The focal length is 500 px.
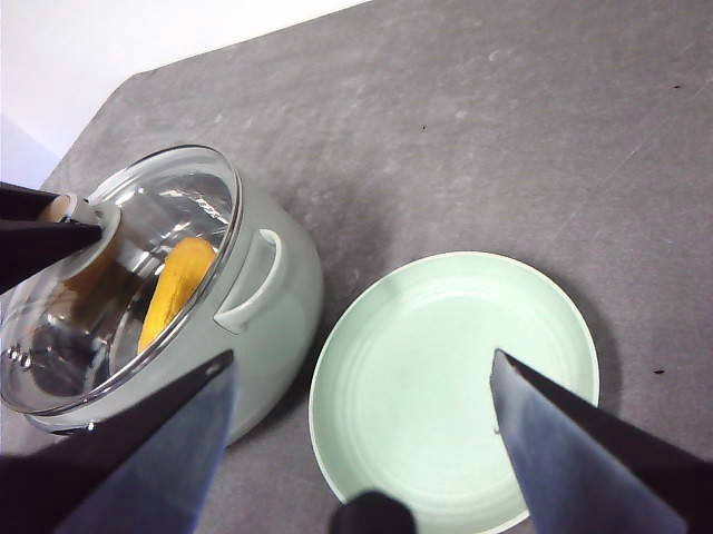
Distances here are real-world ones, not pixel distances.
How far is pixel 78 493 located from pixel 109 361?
1.473 ft

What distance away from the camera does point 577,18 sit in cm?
50.6

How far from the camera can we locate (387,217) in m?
0.479

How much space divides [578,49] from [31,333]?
550 millimetres

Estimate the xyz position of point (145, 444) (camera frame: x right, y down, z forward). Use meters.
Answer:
(-0.036, 0.030, 0.083)

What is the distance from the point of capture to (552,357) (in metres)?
0.327

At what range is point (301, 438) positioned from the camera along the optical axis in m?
0.391

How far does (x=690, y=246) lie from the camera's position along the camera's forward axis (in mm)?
331

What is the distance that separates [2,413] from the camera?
1.953ft

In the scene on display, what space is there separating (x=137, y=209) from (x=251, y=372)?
0.211m

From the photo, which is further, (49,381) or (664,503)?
(49,381)

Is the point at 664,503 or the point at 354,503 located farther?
the point at 354,503

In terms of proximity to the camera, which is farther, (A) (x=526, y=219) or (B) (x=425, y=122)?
(B) (x=425, y=122)

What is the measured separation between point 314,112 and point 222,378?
1.875 feet

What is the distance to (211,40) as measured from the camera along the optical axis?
0.913 meters

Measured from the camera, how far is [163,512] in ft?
0.299

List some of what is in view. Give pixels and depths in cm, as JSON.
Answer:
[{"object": "side handle", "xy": [247, 282], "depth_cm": 34.4}, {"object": "short glossy yellow-orange corn cob", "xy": [179, 287], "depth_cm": 42.6}]

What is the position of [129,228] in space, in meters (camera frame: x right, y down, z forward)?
(-0.221, -0.035, 0.473)
